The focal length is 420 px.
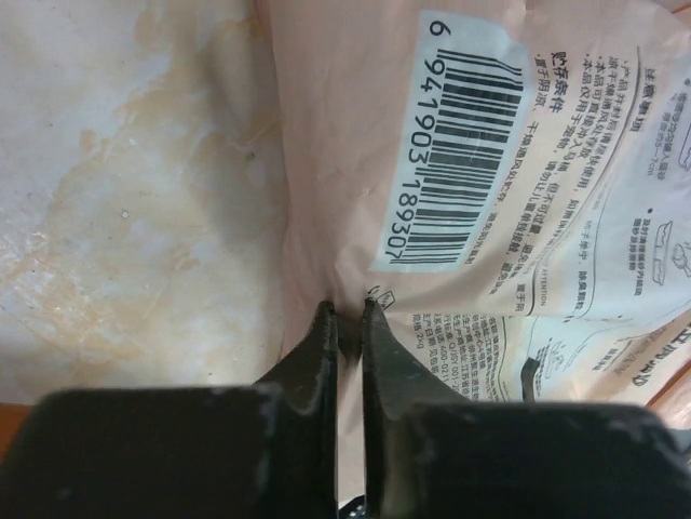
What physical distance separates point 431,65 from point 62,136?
11.1cm

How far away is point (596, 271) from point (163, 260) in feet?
0.548

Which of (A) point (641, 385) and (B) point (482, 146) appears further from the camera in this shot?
(A) point (641, 385)

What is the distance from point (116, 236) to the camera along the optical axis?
14.6cm

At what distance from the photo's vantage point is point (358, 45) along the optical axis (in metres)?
0.106

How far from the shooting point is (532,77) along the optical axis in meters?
0.113

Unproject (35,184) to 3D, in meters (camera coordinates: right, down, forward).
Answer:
(-0.098, -0.023, 0.129)

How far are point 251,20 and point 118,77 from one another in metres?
0.045

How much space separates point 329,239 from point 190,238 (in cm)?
6.1

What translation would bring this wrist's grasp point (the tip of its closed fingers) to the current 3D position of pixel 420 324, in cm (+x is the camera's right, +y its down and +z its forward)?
(2.5, 0.5, 0.9)

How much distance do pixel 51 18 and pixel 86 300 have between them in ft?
0.294

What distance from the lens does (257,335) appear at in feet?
0.631

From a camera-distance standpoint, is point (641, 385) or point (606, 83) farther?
point (641, 385)

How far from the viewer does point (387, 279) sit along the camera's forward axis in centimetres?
13.7

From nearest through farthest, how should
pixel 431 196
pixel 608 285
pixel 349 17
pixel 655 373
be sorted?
1. pixel 349 17
2. pixel 431 196
3. pixel 608 285
4. pixel 655 373

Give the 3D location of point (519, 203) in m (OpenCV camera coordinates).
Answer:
(0.054, -0.018, 0.135)

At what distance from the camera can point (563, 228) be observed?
0.485 ft

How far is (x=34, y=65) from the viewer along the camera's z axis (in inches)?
4.60

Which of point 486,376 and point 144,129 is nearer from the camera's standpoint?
point 144,129

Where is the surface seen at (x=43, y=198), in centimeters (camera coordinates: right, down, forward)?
(-9.7, -1.9, 13.2)

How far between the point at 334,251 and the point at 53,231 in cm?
9.3

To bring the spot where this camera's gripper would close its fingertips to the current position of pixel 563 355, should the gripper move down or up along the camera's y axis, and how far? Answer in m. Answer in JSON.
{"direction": "down", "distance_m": 0.030}

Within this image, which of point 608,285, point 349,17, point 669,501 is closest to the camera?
point 669,501

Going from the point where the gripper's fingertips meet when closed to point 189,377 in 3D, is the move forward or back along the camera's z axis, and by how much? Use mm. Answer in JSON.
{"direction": "forward", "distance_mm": 37}

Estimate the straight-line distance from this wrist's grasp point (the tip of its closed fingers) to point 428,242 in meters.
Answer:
0.038

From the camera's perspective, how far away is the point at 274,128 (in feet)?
0.505

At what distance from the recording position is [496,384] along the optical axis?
0.187 meters
